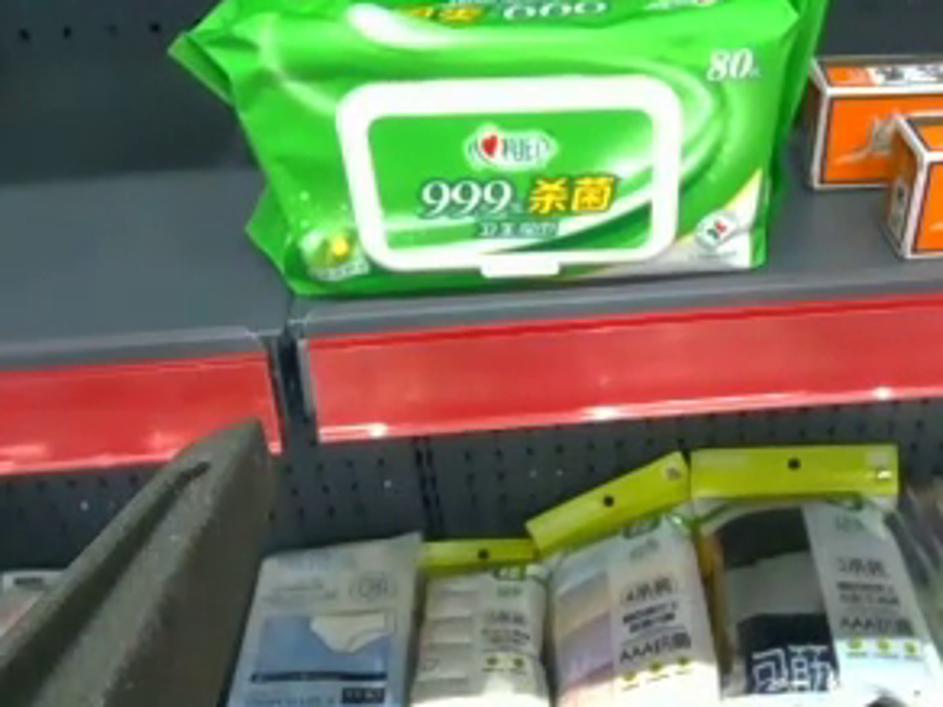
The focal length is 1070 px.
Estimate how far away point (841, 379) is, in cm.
40.7
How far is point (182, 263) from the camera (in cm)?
43.8
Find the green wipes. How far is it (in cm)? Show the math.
Location: (498, 117)
Edges: (250, 142), (791, 105)
Span in the image = √((791 - 250)² + (142 - 105)²) = 542 px
True span ≈ 18.4 cm
Distance = focal length · true span / span in the image = 1070 · 18.4 / 542 = 36.3 cm
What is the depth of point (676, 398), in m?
0.405
